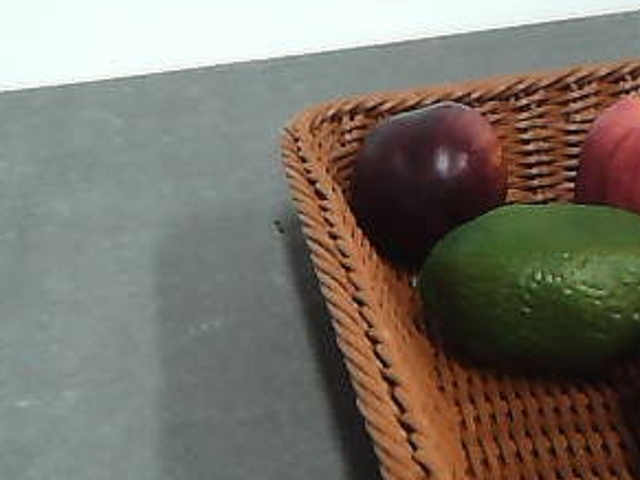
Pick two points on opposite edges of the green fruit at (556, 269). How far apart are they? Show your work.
True size: about 5.6 cm
Opposite edges: (556, 203), (556, 375)
Apparent size = 375 - 203 = 172 px
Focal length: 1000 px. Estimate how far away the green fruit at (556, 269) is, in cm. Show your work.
Distance from the camera = focal length * true size / apparent size = 1000 * 5.6 / 172 = 32.6 cm
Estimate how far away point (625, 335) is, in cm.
31.1
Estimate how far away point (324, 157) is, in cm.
40.8
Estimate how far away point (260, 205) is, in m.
0.50
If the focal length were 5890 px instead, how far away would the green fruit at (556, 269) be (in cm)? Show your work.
Distance from the camera = focal length * true size / apparent size = 5890 * 5.6 / 172 = 191.8 cm
